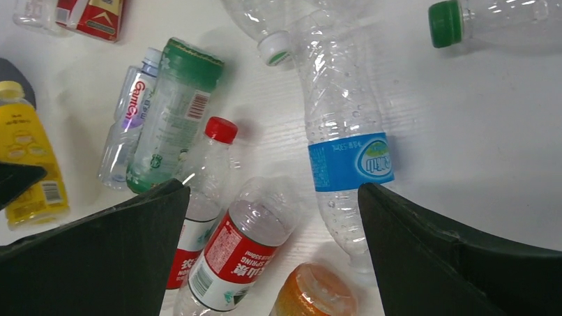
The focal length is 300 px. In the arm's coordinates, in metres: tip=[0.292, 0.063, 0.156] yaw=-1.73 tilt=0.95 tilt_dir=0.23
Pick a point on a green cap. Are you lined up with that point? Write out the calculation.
Green cap: at (444, 10)
Spot straight below the gripper: (327, 170)
Gap right in the image ≈ 0.077 m
Gap up in the image ≈ 0.113 m
Image right, in the arm's axes = (cos(yaw), sin(yaw)) = (cos(-1.73), sin(-1.73)) = (-0.159, -0.987)
Image up, in the arm's axes = (-sin(yaw), cos(yaw)) = (0.987, -0.159)
Move = gap right * image right + gap up * image up = 0.077 * (-0.159, -0.987) + 0.113 * (0.987, -0.159) = (0.099, -0.094) m
Target = tip + move = (0.292, 0.063) + (0.099, -0.094) = (0.391, -0.031) m
Length of the move = sqrt(0.099^2 + (-0.094)^2) = 0.137 m
Lined up (within 0.02 m)? 0.137 >= 0.02, so no
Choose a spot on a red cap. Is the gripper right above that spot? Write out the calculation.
Red cap: at (220, 129)
Spot straight below the gripper: (327, 170)
Gap right in the image ≈ -0.118 m
Gap up in the image ≈ 0.033 m
Image right, in the arm's axes = (cos(yaw), sin(yaw)) = (cos(-1.73), sin(-1.73)) = (-0.159, -0.987)
Image up, in the arm's axes = (-sin(yaw), cos(yaw)) = (0.987, -0.159)
Move = gap right * image right + gap up * image up = -0.118 * (-0.159, -0.987) + 0.033 * (0.987, -0.159) = (0.051, 0.111) m
Target = tip + move = (0.292, 0.063) + (0.051, 0.111) = (0.343, 0.174) m
Length of the move = sqrt(0.051^2 + 0.111^2) = 0.122 m
Lined up (within 0.02 m)? 0.122 >= 0.02, so no
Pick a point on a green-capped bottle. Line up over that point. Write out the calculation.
Green-capped bottle: at (191, 68)
Spot straight below the gripper: (327, 170)
Gap right in the image ≈ -0.145 m
Gap up in the image ≈ 0.093 m
Image right, in the arm's axes = (cos(yaw), sin(yaw)) = (cos(-1.73), sin(-1.73)) = (-0.159, -0.987)
Image up, in the arm's axes = (-sin(yaw), cos(yaw)) = (0.987, -0.159)
Move = gap right * image right + gap up * image up = -0.145 * (-0.159, -0.987) + 0.093 * (0.987, -0.159) = (0.115, 0.128) m
Target = tip + move = (0.292, 0.063) + (0.115, 0.128) = (0.407, 0.191) m
Length of the move = sqrt(0.115^2 + 0.128^2) = 0.172 m
Lined up before the move (within 0.02 m)? 0.172 >= 0.02, so no
